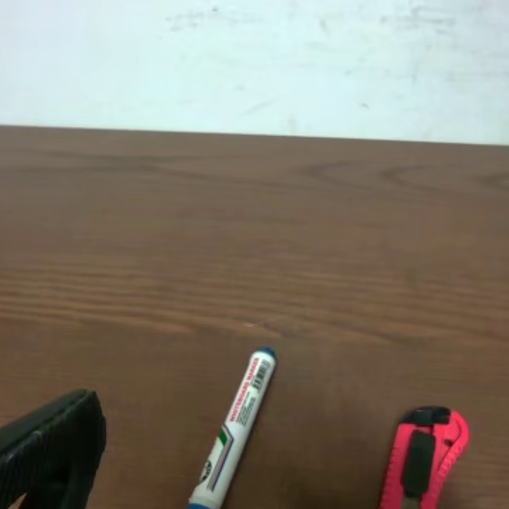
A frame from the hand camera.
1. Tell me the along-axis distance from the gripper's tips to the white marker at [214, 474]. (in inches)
3.2 in
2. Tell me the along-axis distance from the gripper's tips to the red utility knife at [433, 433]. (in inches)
4.2 in
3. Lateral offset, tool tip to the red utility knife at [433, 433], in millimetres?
Right: 65 mm
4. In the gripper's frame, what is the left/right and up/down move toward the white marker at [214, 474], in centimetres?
Left: 4.7 cm, then down: 12.1 cm
